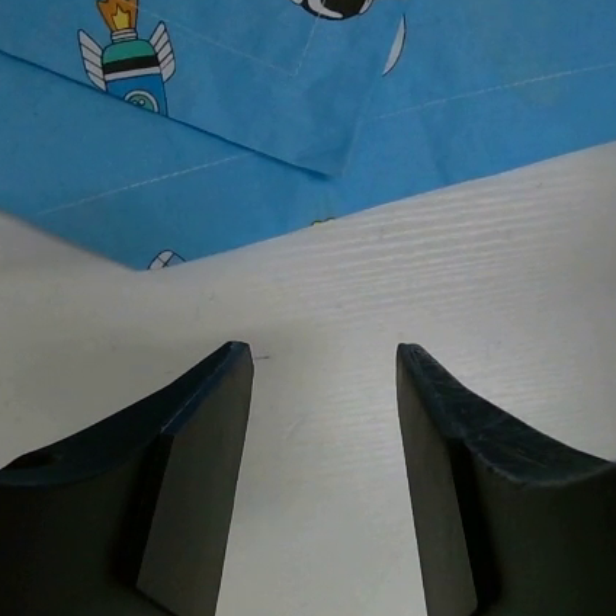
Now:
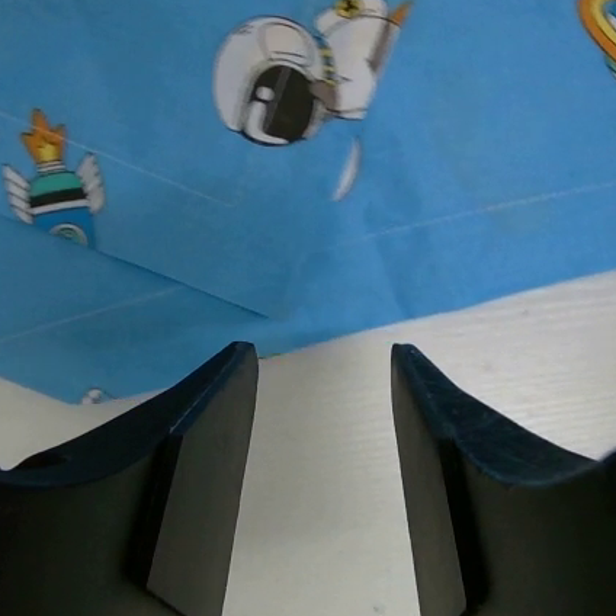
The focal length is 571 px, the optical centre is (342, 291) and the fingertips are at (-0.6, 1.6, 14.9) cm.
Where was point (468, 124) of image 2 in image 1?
[498, 4]
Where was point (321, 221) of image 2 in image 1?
[373, 91]
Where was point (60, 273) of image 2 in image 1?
[132, 139]
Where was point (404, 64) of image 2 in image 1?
out of view
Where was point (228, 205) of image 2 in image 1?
[291, 74]
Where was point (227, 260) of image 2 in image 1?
[290, 126]
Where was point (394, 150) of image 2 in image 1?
[436, 26]
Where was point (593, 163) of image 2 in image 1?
[600, 44]
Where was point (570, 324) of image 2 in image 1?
[575, 197]
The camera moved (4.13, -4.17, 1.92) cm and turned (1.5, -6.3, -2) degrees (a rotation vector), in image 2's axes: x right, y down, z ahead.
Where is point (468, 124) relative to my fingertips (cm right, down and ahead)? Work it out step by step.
In image 1: (498, 4)
Lens distortion: small
With the camera's turn undone = (498, 4) rotated by (-1.5, 6.3, 2) degrees = (575, 19)
Shift in x = 575 - 468 = 107 px
Pixels from centre = 575 - 342 = 233 px
Depth = (focal length × move right - pixels from centre × move ahead) / shift = (571 × 4.13 - 233 × 1.92) / 107 = (2358.23 - 447.36) / 107 = 1910.87 / 107 = 17.9 cm
Right of the camera = (x - centre x) × depth / focal length = (468 - 342) × 17.9 / 571 = 3.9 cm
Down from the camera = (y - centre y) × depth / focal length = (124 - 291) × 17.9 / 571 = -5.2 cm
From the fingertips = (right, down, depth) - fingertips = (3.9, -5.2, 17.9) - (-0.6, 1.6, 14.9) = (4.5, -6.8, 3.0) cm
Between the fingers? no
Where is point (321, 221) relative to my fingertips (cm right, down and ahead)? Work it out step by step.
In image 1: (373, 91)
Lens distortion: small
With the camera's turn undone = (373, 91) rotated by (-1.5, 6.3, 2) degrees = (443, 108)
Shift in x = 443 - 321 = 122 px
Pixels from centre = 443 - 342 = 101 px
Depth = (focal length × move right - pixels from centre × move ahead) / shift = (571 × 4.13 - 101 × 1.92) / 122 = (2358.23 - 193.92) / 122 = 2164.31 / 122 = 17.7 cm
Right of the camera = (x - centre x) × depth / focal length = (321 - 342) × 17.7 / 571 = -0.7 cm
Down from the camera = (y - centre y) × depth / focal length = (221 - 291) × 17.7 / 571 = -2.2 cm
From the fingertips = (right, down, depth) - fingertips = (-0.7, -2.2, 17.7) - (-0.6, 1.6, 14.9) = (-0.1, -3.8, 2.8) cm
Between the fingers? no
